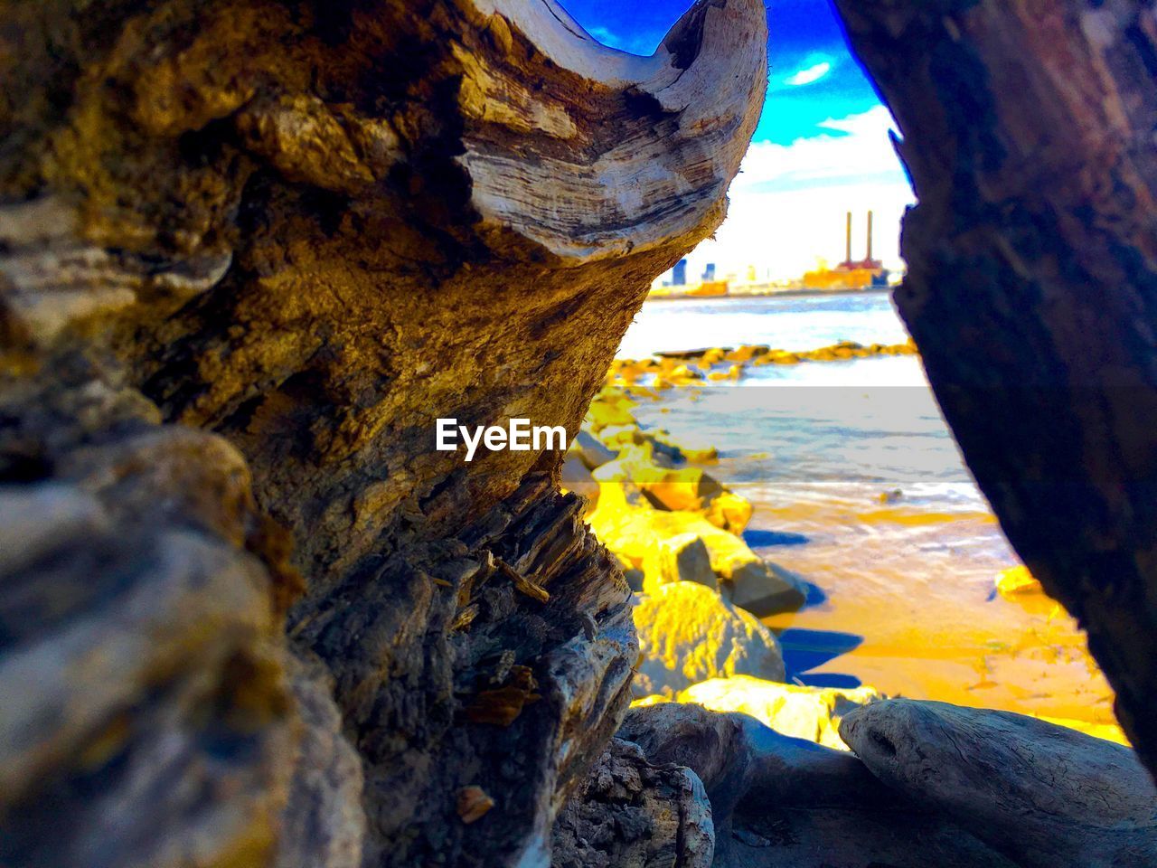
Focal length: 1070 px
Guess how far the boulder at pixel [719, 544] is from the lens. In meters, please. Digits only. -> 3.80
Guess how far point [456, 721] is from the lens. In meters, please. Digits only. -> 1.65
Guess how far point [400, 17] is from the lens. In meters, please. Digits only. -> 1.56
